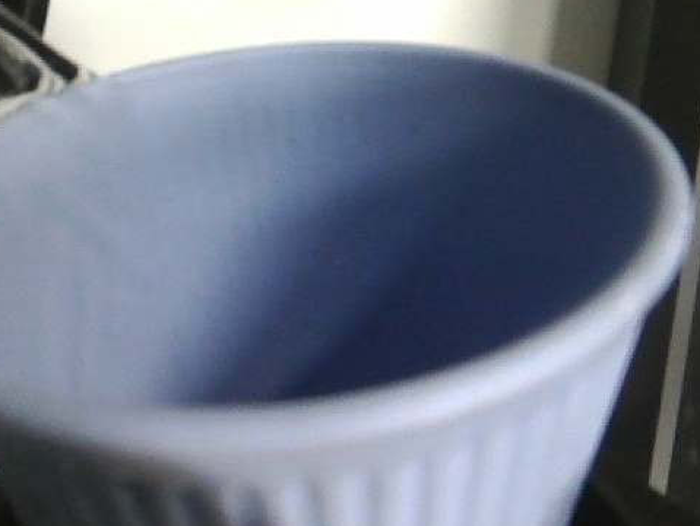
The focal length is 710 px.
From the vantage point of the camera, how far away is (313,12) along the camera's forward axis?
34.3 cm

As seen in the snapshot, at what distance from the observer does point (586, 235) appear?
91 millimetres

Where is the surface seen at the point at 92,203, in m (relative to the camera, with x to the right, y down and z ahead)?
(-0.038, -0.009, 0.104)

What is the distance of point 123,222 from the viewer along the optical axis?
4.26 inches

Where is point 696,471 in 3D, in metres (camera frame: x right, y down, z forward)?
(0.130, 0.078, 0.278)

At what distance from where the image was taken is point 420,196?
0.116m

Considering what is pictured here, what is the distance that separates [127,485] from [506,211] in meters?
0.069

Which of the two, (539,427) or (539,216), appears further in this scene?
(539,216)

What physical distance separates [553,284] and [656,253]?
30mm

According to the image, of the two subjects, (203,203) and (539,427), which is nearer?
(539,427)

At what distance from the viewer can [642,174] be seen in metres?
0.081

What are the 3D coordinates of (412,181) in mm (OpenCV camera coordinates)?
(10, -13, 115)

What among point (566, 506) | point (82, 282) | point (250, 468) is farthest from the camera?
point (82, 282)

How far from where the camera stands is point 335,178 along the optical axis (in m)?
0.119

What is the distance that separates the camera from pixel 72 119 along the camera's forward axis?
0.098m

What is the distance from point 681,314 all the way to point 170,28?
258 mm

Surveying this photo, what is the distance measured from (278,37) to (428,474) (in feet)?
1.033

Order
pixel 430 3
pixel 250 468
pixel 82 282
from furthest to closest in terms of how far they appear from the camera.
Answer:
1. pixel 430 3
2. pixel 82 282
3. pixel 250 468

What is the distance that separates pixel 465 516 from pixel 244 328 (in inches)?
2.79

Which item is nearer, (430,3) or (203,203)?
(203,203)

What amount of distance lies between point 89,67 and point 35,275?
0.279 meters

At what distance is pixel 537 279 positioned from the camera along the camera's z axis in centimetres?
10.2

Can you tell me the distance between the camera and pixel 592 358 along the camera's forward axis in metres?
0.061
